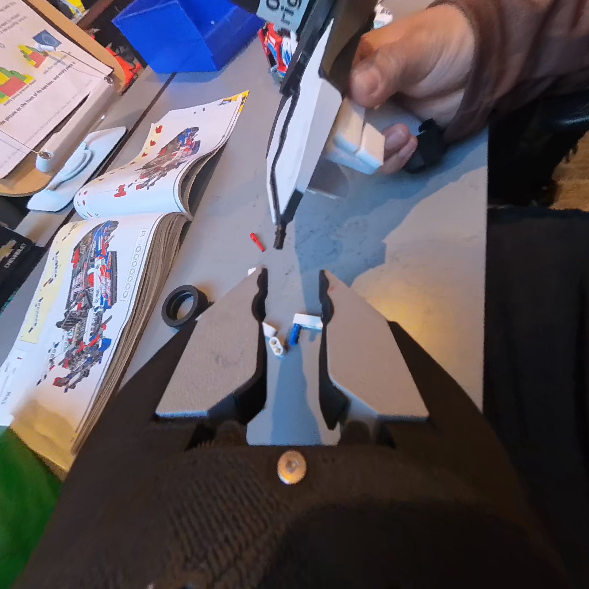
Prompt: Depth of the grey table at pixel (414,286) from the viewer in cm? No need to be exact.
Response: 18

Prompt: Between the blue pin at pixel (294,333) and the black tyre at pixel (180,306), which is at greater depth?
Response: black tyre

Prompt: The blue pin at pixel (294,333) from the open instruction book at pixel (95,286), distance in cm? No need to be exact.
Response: 24

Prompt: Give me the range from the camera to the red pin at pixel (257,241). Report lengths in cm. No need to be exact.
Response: 25

